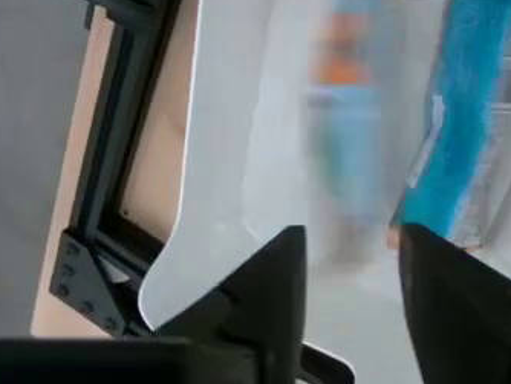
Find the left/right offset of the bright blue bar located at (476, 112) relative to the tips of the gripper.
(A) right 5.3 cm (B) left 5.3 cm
A
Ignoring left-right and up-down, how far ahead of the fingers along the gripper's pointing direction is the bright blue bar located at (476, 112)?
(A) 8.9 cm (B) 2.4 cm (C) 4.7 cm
A
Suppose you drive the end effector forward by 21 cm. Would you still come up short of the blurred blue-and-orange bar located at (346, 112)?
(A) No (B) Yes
A
